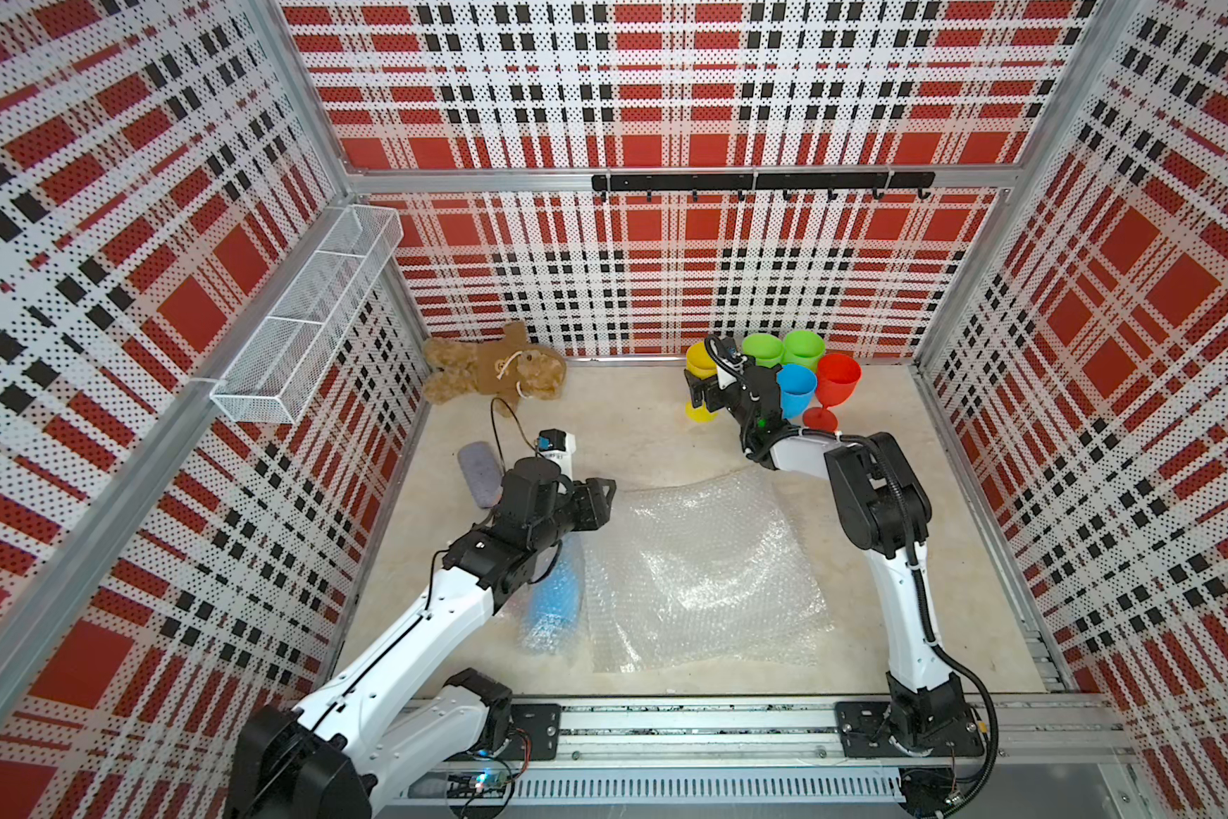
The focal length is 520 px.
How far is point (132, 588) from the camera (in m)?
0.555
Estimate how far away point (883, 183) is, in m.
0.904
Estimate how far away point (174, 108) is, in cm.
60.7
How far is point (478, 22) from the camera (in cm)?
74.7
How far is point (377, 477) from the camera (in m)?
1.045
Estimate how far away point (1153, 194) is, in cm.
69.4
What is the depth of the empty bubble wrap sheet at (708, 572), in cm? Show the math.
Endpoints: (702, 473), (715, 670)
Actual size ~ 34.4 cm
Size in pixels = sqrt((715 - 702)**2 + (670 - 473)**2) = 197 px
Distance = focal length * actual size / size in pixels = 520 * 34.4 / 197 = 90.8 cm
